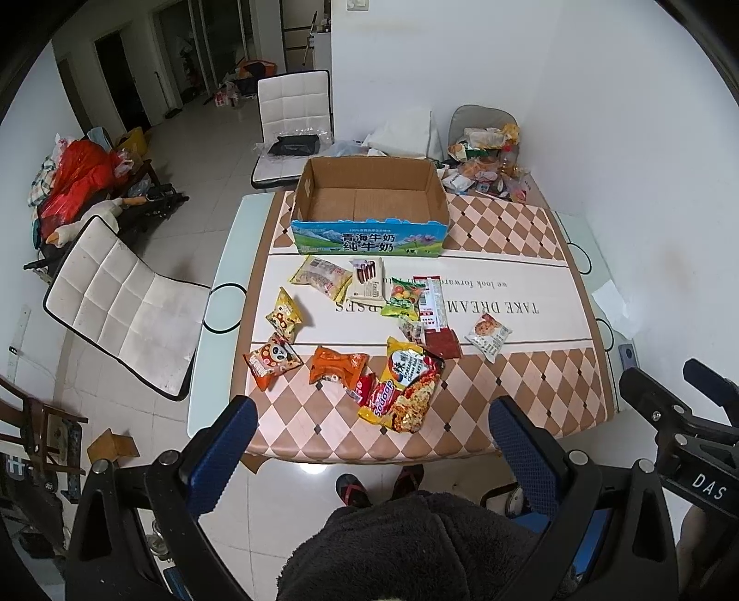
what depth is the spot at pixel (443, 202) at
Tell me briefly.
The spot at pixel (443, 202) has a depth from the camera of 59.9 centimeters.
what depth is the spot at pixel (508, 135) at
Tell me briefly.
The spot at pixel (508, 135) has a depth from the camera of 103.0 centimeters.
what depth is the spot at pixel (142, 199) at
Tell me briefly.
The spot at pixel (142, 199) has a depth from the camera of 129.3 centimeters.
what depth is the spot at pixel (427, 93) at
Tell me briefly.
The spot at pixel (427, 93) has a depth from the camera of 102.7 centimeters.
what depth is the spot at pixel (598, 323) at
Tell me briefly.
The spot at pixel (598, 323) has a depth from the camera of 59.2 centimeters.
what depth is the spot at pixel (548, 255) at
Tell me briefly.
The spot at pixel (548, 255) has a depth from the camera of 68.3 centimeters.
